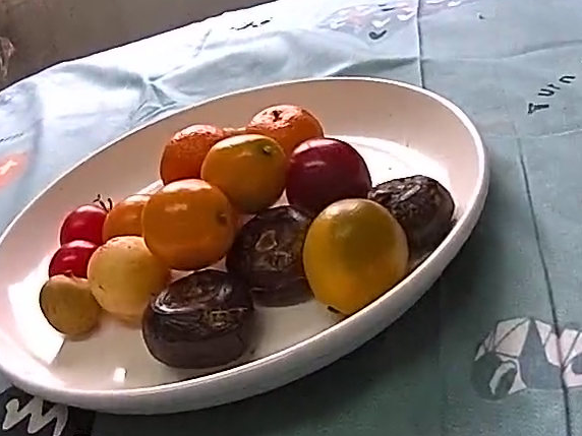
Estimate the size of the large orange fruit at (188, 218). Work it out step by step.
Real size ≈ 3.7 cm
Opposite edges: (188, 179), (188, 269)
Size in the image = 269 − 179 = 90 px
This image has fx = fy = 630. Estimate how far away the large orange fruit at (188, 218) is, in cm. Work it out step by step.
Depth = focal length × real size / size in the image = 630 × 3.7 / 90 = 25.9 cm
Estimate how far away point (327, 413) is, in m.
0.21
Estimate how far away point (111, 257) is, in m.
0.25
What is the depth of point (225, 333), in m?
0.22
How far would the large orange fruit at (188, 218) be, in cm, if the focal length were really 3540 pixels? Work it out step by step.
Depth = focal length × real size / size in the image = 3540 × 3.7 / 90 = 145.5 cm
